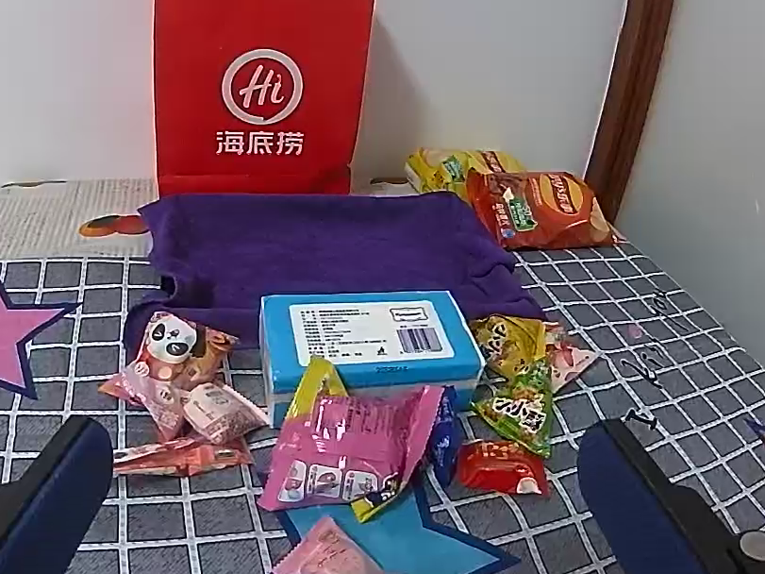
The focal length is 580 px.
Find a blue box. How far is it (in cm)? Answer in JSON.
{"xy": [370, 336], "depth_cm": 42.0}
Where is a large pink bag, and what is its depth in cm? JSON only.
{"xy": [351, 445], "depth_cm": 33.8}
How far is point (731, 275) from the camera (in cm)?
69.4
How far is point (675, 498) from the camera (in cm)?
7.7
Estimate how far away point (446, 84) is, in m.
0.774
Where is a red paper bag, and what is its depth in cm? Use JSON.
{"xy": [261, 86], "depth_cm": 58.2}
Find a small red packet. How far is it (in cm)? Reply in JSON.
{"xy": [502, 468], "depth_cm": 36.8}
